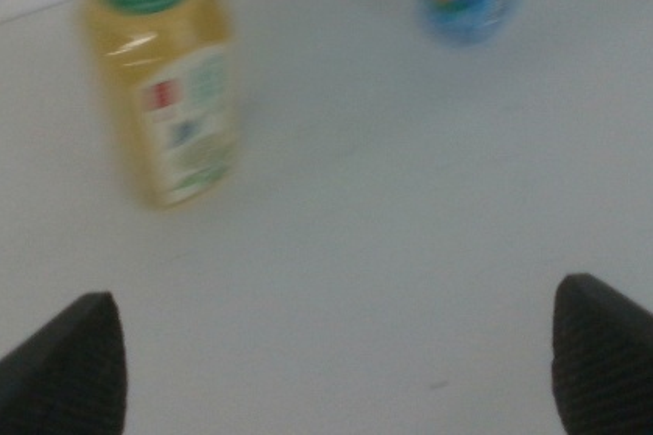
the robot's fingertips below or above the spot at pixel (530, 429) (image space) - above
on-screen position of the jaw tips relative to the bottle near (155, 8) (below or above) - below
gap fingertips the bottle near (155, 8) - 21.2 cm
